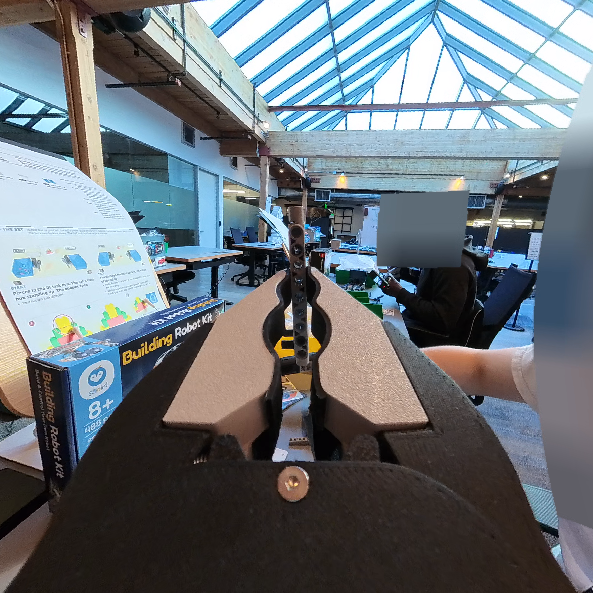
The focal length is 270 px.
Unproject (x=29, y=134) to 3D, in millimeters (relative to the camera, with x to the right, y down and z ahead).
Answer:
(-3262, -1972, 3367)

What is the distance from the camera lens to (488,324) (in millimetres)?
1213

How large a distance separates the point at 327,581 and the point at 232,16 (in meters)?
6.277

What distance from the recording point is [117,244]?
533mm

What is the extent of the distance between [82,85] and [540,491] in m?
3.937

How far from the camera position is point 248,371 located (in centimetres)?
7.8

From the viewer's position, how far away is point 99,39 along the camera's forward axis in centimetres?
372.2

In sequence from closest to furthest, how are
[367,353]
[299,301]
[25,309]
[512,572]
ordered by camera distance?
1. [512,572]
2. [367,353]
3. [299,301]
4. [25,309]

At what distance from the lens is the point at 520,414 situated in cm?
177.4

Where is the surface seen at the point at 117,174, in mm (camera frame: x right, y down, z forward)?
(-2932, -1989, 4490)

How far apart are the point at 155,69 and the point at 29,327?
18.818 feet

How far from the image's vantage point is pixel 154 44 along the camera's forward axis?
10.840 ft

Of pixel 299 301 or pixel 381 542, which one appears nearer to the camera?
pixel 381 542

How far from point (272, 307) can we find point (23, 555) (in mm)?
471

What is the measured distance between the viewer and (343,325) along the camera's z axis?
0.306ft

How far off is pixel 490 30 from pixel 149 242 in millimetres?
6676

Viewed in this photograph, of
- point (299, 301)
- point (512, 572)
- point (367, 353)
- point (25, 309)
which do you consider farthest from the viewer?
point (25, 309)

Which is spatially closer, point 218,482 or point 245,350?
point 218,482

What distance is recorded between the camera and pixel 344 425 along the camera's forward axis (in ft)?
0.224

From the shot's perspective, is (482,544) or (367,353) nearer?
(482,544)

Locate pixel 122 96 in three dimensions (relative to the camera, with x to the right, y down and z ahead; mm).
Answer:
(-2758, -3173, 4351)

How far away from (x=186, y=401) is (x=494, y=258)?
5.413 m

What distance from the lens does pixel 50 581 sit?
41mm
